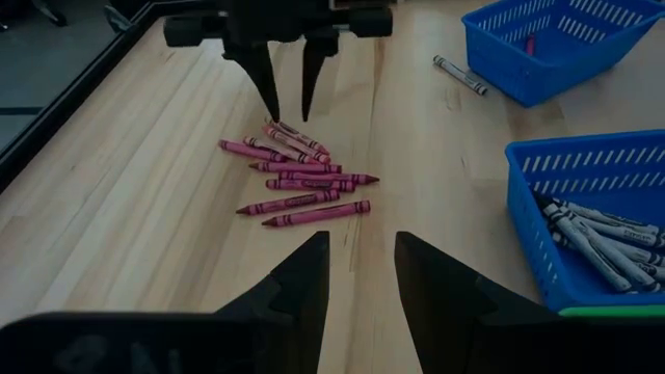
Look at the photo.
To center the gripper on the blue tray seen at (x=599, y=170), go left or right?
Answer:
Right.
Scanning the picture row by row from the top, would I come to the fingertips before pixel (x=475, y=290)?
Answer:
Yes.
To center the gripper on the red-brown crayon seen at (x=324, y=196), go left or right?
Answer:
Left.
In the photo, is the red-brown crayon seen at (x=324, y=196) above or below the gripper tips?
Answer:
Above.
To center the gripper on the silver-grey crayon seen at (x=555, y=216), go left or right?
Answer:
Right.
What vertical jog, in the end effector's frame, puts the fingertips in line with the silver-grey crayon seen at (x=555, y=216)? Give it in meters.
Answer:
Down by 0.042 m.
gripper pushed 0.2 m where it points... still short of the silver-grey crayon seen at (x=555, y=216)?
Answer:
No.
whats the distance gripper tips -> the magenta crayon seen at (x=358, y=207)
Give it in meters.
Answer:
~0.170 m.
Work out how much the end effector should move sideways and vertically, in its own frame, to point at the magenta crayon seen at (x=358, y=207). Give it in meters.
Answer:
Right by 0.009 m, down by 0.053 m.
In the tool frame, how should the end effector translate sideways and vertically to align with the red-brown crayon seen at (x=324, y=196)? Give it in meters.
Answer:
Left by 0.019 m, down by 0.049 m.
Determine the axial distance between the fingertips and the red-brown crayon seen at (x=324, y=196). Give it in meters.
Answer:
~0.174 m.
